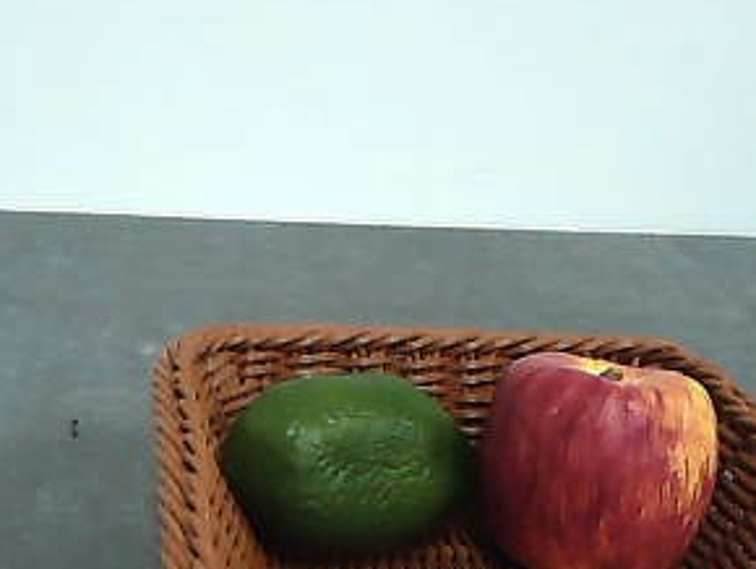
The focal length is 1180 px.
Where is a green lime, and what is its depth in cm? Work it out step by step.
Position in the image: (340, 465)
Opposite edges: (348, 374), (348, 552)
Apparent span = 552 - 374 = 178 px
Actual span ≈ 5.6 cm
Depth = focal length × actual span / apparent span = 1180 × 5.6 / 178 = 37.1 cm
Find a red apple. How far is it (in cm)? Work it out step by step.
Position in the image: (600, 455)
Opposite edges: (483, 455), (710, 491)
Apparent span = √((710 - 483)² + (491 - 455)²) = 230 px
Actual span ≈ 6.7 cm
Depth = focal length × actual span / apparent span = 1180 × 6.7 / 230 = 34.4 cm
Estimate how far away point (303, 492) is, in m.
0.353
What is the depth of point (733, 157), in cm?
75.0
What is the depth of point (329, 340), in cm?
41.4
